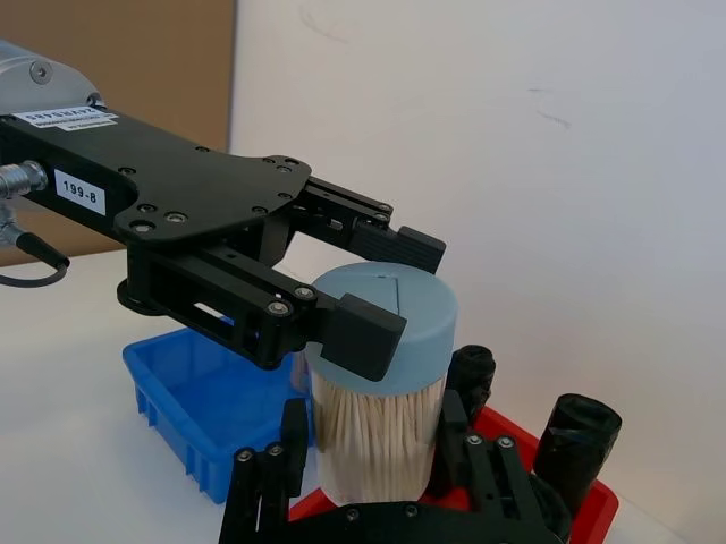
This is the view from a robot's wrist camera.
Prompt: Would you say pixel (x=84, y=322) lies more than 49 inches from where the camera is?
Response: nope

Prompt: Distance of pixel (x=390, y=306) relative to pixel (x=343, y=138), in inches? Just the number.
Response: 21.9

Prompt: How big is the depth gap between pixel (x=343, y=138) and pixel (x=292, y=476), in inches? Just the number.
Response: 19.9

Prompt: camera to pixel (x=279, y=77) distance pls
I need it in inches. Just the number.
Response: 27.9

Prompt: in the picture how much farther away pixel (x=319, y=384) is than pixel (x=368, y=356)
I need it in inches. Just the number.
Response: 0.8

